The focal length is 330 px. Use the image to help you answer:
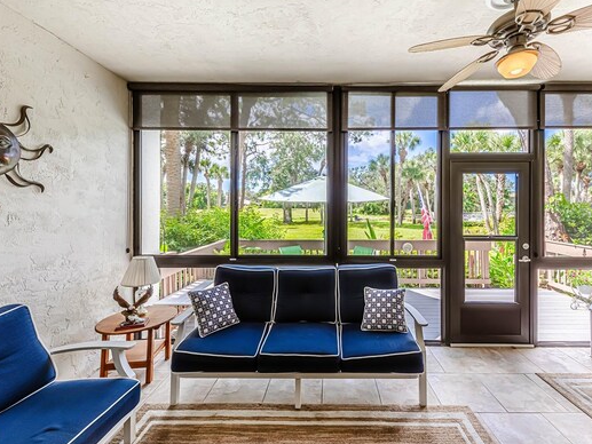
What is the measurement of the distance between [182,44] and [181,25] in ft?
0.97

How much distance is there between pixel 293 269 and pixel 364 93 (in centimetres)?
201

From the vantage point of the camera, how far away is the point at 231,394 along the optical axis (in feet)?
9.04

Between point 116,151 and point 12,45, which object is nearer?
point 12,45

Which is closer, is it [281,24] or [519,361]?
[281,24]

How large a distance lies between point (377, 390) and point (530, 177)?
273cm

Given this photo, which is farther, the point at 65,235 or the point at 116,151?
the point at 116,151

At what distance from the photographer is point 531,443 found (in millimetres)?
2055

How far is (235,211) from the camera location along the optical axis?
3.68 m

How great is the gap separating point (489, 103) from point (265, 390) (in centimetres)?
356

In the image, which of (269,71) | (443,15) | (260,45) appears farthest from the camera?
(269,71)

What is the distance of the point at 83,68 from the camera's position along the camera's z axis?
2.98 m

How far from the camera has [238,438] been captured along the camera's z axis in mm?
2231

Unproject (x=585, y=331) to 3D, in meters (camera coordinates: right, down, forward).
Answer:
(3.29, 1.24, 3.55)

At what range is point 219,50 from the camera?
2.83 metres

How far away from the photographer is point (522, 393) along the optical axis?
2595mm

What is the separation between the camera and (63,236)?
2806mm

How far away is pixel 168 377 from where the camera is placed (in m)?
3.04

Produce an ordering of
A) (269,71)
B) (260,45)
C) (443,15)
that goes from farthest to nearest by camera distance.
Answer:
(269,71) > (260,45) > (443,15)

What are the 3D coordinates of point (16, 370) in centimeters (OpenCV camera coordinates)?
(-156, 83, 198)

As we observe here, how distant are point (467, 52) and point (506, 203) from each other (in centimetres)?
168

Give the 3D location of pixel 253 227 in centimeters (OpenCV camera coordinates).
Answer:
(-46, 5, 372)

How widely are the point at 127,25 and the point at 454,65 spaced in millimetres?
2773
